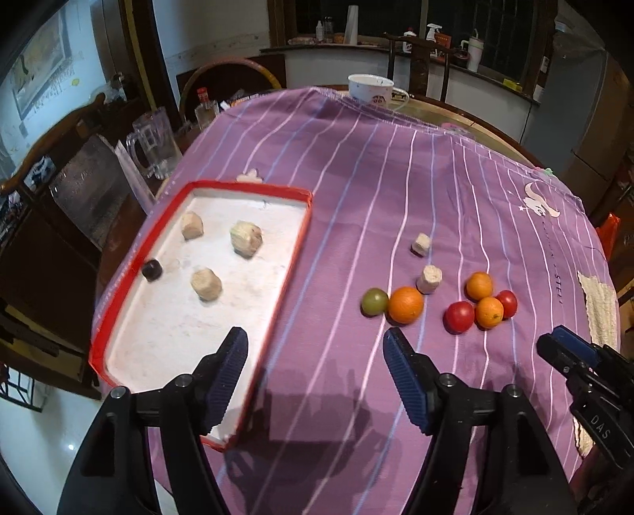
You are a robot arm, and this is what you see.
xyz of the white mug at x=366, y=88 relative to the camera, in meters, axes x right, y down, z forward.
[0.103, -0.369, 0.394]
Please provide the camera-relative position of the beige chunk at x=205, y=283 as an (x, y, z) triple in meters, using the convention x right, y down, z forward.
[-0.109, 0.015, 0.222]
